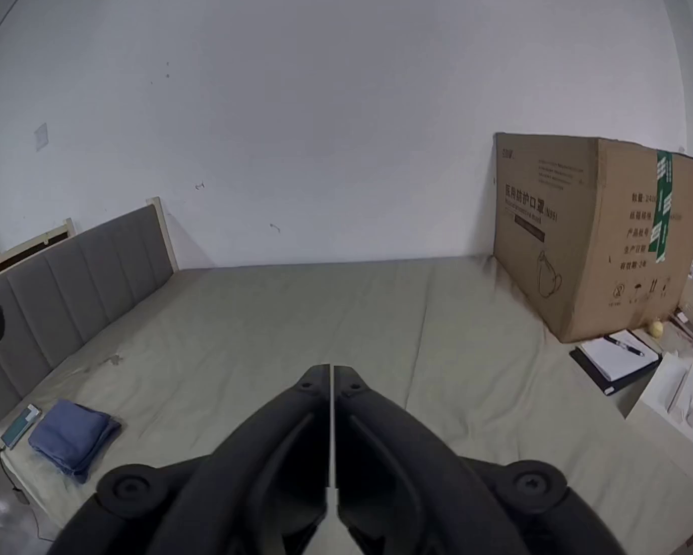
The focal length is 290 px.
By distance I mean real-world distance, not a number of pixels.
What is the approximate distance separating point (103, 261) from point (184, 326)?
1.477 feet

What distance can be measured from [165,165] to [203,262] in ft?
1.662

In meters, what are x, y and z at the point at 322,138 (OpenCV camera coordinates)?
(-0.086, -0.524, 0.997)

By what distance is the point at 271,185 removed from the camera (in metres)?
1.096

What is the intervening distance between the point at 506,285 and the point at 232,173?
1.139 m

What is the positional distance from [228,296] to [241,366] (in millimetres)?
406

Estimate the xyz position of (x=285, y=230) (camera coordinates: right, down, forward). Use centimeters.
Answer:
(-25.7, -19.7, 117.7)

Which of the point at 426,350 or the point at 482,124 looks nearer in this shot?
the point at 426,350

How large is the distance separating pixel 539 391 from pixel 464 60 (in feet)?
3.542

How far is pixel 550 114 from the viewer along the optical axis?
841 mm

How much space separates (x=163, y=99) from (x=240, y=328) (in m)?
1.077

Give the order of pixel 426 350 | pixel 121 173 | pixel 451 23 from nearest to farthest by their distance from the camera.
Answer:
pixel 426 350, pixel 451 23, pixel 121 173

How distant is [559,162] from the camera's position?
1.808 ft

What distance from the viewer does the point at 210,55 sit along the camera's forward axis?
0.850 meters

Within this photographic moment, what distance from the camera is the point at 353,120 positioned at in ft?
3.143

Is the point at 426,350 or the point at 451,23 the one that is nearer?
the point at 426,350

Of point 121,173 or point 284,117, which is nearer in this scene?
point 284,117

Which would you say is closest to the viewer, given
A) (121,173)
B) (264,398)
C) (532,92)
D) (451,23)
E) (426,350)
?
(264,398)

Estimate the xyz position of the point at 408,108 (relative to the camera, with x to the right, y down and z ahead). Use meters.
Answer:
(0.240, -0.614, 0.917)

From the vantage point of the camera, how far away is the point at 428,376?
58.6 cm

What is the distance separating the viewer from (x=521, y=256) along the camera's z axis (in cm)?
84.8

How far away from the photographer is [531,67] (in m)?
0.764

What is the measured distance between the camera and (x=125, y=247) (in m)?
0.940
